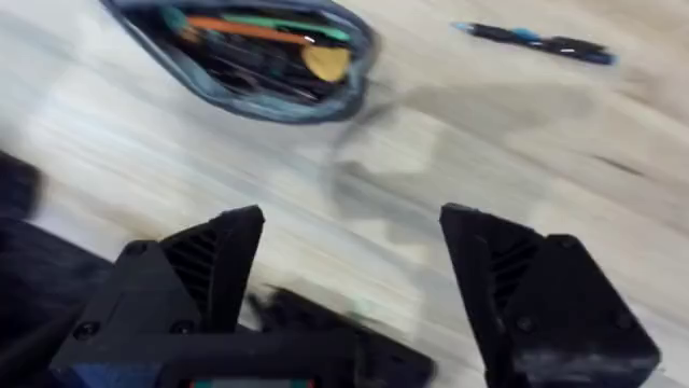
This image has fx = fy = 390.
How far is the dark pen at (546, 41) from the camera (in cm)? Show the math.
Actual span ≈ 14.2 cm
Endpoints: (457, 22), (615, 57)
Apparent span = √((615 − 457)² + (57 − 22)²) = 162 px
Distance from the camera = focal length × actual span / apparent span = 390 × 14.2 / 162 = 34.2 cm
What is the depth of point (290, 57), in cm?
36.2
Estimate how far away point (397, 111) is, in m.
0.39
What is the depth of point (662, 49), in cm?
35.2
